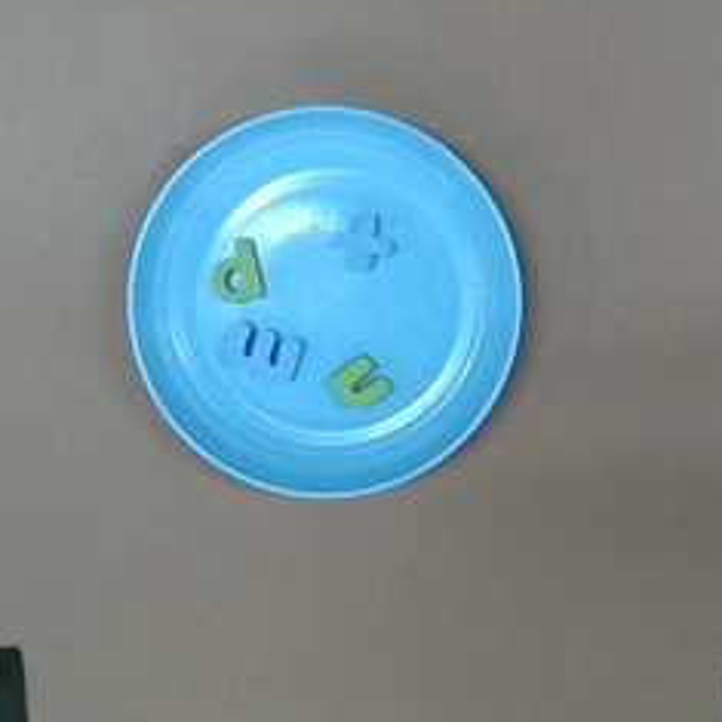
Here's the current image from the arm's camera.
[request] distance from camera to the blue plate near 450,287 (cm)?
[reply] 62.6 centimeters
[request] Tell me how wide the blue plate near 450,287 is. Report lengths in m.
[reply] 0.201 meters
